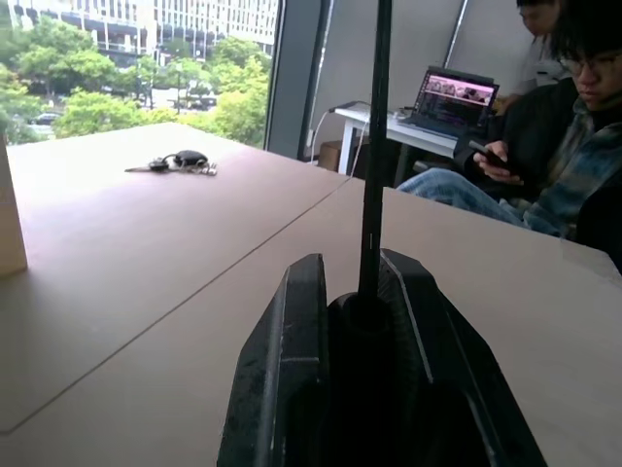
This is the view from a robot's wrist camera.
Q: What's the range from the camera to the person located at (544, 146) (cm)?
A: 93.7
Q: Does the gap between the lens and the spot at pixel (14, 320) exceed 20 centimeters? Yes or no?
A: Yes.
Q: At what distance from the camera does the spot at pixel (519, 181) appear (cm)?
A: 95.1
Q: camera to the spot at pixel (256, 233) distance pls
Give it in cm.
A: 40.6
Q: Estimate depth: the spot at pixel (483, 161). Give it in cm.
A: 95.8
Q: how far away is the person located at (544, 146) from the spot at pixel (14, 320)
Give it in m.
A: 1.069
